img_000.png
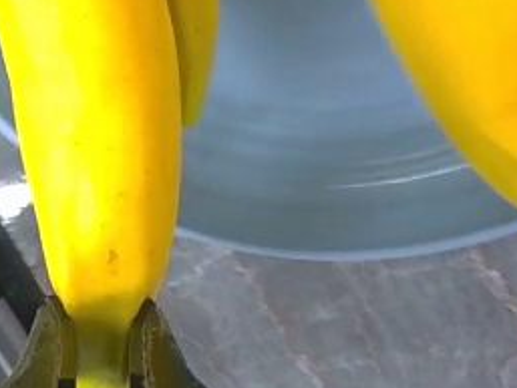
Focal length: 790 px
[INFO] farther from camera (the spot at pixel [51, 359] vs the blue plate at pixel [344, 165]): blue plate at pixel [344, 165]
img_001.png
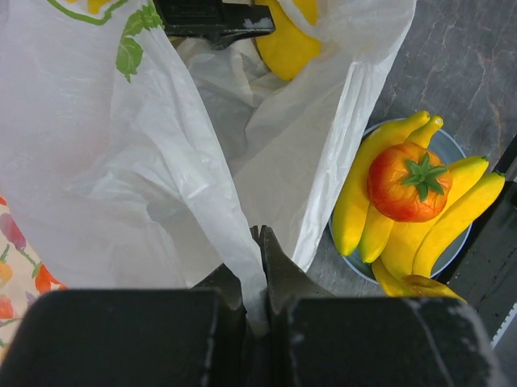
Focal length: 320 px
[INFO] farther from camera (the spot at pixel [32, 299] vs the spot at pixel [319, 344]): spot at pixel [32, 299]
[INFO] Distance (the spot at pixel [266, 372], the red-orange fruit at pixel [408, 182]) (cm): 26.1
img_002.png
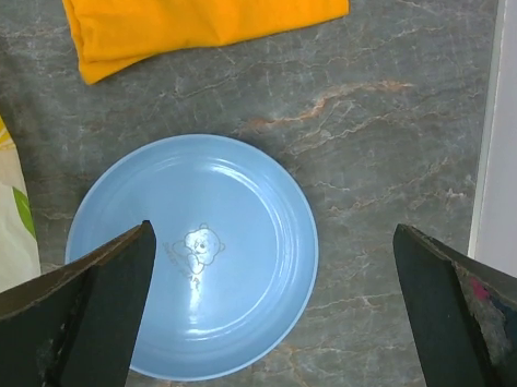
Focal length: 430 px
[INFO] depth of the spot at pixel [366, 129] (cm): 39.7
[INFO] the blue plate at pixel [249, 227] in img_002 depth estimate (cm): 37.7
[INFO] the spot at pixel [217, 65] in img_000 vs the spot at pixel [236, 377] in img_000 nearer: spot at pixel [217, 65] in img_000
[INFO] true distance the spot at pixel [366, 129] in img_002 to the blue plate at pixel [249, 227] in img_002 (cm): 14.3
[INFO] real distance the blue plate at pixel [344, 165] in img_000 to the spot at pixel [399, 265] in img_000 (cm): 4.6
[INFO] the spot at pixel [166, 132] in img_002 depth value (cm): 36.3
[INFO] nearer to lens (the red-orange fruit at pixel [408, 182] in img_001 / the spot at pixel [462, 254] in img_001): red-orange fruit at pixel [408, 182] in img_001
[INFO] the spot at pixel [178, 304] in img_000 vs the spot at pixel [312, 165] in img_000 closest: spot at pixel [312, 165] in img_000
